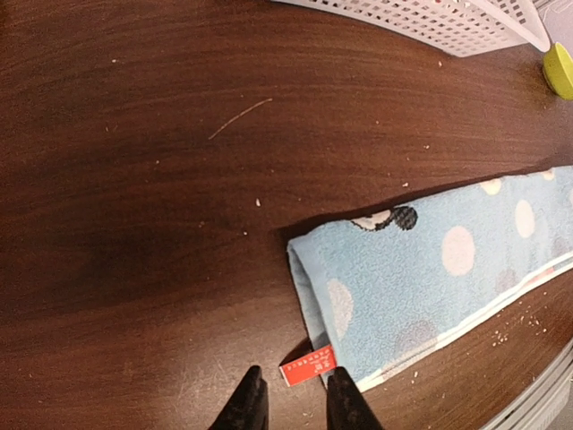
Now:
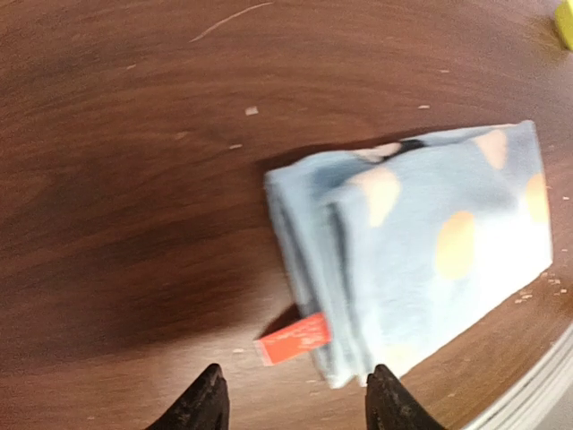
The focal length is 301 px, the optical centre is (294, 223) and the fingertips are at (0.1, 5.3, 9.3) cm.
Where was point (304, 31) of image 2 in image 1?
[301, 125]
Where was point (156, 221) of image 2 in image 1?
[184, 292]
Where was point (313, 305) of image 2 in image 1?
[323, 339]
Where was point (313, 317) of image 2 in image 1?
[323, 349]
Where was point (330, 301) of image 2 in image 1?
[335, 338]
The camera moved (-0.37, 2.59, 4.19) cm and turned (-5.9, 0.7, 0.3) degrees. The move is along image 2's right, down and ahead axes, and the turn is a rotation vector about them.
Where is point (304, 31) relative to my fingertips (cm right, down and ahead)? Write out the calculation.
In image 1: (301, 125)
Lens distortion: too large to triangulate
Estimated depth ≈ 16.0 cm
Right of the camera ≈ 0.7 cm
Down from the camera ≈ -11.8 cm
From the fingertips = (right, down, depth) - fingertips = (0.7, -11.8, 16.0) - (0.1, 5.3, 9.3) = (0.6, -17.1, 6.7) cm
Would closing now pinch that exact spot? no
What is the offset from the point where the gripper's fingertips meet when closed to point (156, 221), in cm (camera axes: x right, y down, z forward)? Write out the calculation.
In image 1: (184, 292)
Lens distortion: too large to triangulate
Estimated depth ≈ 13.6 cm
Right of the camera ≈ -6.7 cm
Down from the camera ≈ -0.1 cm
From the fingertips = (right, down, depth) - fingertips = (-6.7, -0.1, 13.6) - (0.1, 5.3, 9.3) = (-6.8, -5.4, 4.3) cm
Would closing now pinch that exact spot? no
